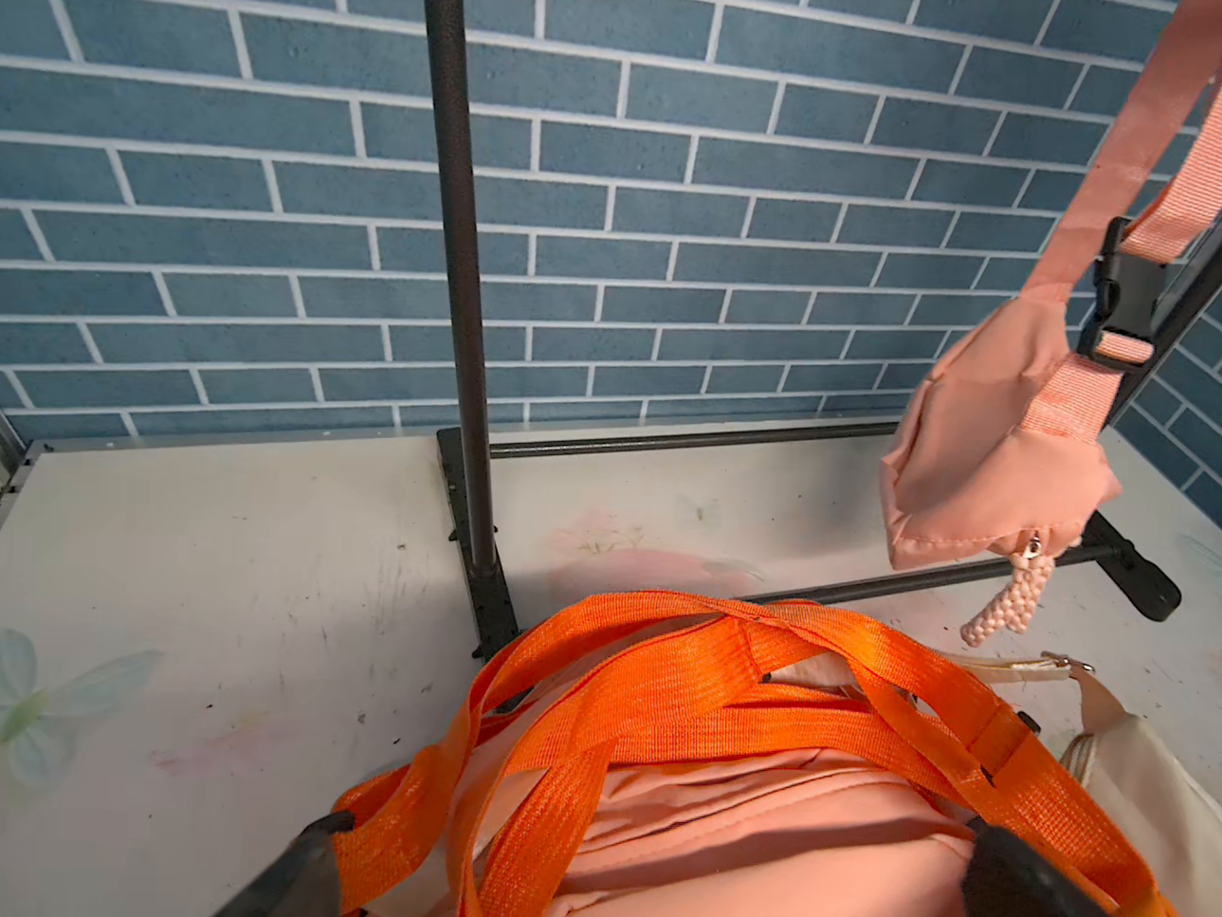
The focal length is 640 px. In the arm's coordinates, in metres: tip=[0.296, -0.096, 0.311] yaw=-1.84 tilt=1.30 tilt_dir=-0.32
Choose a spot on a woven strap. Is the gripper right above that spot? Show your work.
Woven strap: at (676, 699)
Going straight down, the gripper lands: below the image
Error right in the image ≈ 0.045 m
Error up in the image ≈ 0.120 m
Image right, in the arm's axes = (cos(yaw), sin(yaw)) = (cos(-1.84), sin(-1.84)) = (-0.266, -0.964)
Image up, in the arm's axes = (-sin(yaw), cos(yaw)) = (0.964, -0.266)
Move = error right * image right + error up * image up = 0.045 * (-0.266, -0.964) + 0.120 * (0.964, -0.266) = (0.104, -0.075) m
Target = tip + move = (0.296, -0.096) + (0.104, -0.075) = (0.400, -0.171) m
Length of the move = sqrt(0.104^2 + (-0.075)^2) = 0.128 m
Lined up (within 0.02 m)? 0.128 >= 0.02, so no
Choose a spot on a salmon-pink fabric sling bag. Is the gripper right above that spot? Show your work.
Salmon-pink fabric sling bag: at (998, 477)
Going straight down, the gripper lands: below the image
Error right in the image ≈ 0.235 m
Error up in the image ≈ 0.246 m
Image right, in the arm's axes = (cos(yaw), sin(yaw)) = (cos(-1.84), sin(-1.84)) = (-0.266, -0.964)
Image up, in the arm's axes = (-sin(yaw), cos(yaw)) = (0.964, -0.266)
Move = error right * image right + error up * image up = 0.235 * (-0.266, -0.964) + 0.246 * (0.964, -0.266) = (0.175, -0.292) m
Target = tip + move = (0.296, -0.096) + (0.175, -0.292) = (0.471, -0.388) m
Length of the move = sqrt(0.175^2 + (-0.292)^2) = 0.340 m
Lined up (within 0.02 m)? 0.340 >= 0.02, so no
